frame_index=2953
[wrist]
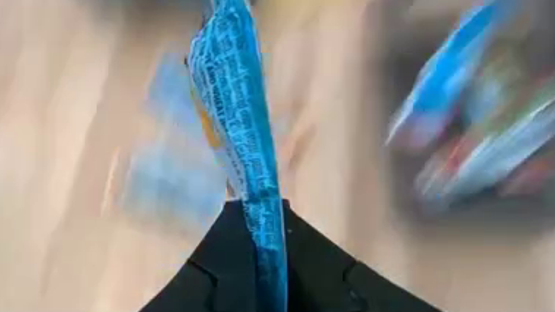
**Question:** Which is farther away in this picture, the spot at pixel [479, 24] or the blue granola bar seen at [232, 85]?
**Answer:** It's the spot at pixel [479, 24].

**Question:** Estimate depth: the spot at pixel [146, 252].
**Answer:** 397 millimetres.

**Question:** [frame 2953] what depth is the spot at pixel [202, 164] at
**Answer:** Approximately 431 millimetres.

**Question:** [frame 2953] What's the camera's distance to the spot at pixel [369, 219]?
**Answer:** Estimated at 413 millimetres.

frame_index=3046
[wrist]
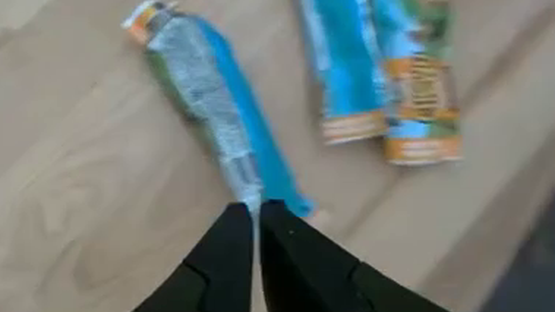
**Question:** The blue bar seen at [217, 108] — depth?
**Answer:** It's about 224 millimetres away.

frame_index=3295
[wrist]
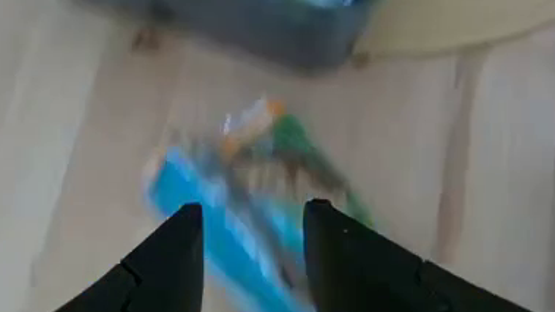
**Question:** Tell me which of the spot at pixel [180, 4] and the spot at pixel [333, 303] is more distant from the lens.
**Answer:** The spot at pixel [180, 4] sits farther back.

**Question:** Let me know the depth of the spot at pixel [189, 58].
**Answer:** The depth is 259 millimetres.

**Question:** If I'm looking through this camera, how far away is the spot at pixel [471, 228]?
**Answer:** 239 millimetres, roughly.

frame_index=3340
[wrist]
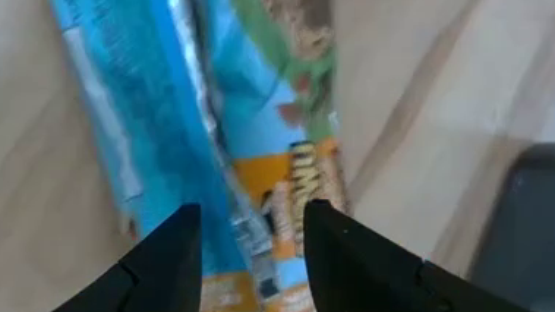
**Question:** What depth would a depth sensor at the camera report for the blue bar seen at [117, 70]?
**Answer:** The camera is 112 millimetres from the blue bar seen at [117, 70].

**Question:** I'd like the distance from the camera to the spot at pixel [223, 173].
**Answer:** The depth is 120 millimetres.

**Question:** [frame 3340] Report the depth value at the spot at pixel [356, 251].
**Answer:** Close to 82 millimetres.

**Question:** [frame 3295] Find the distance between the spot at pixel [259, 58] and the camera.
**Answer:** I'd say 258 millimetres.

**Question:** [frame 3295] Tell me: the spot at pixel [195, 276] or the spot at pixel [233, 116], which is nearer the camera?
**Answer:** Closer: the spot at pixel [195, 276]

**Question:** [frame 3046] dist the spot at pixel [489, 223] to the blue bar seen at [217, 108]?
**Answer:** Straight line: 163 millimetres.

